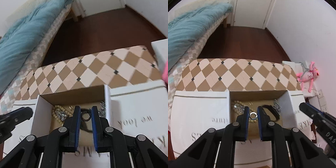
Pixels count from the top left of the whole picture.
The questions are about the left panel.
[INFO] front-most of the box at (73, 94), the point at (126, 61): box at (73, 94)
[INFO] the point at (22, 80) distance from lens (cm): 49
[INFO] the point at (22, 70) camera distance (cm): 52
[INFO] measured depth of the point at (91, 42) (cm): 123
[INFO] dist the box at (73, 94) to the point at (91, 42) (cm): 113
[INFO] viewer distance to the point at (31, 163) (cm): 5
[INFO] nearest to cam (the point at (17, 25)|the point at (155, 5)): point at (155, 5)
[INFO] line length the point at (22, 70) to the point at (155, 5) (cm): 133
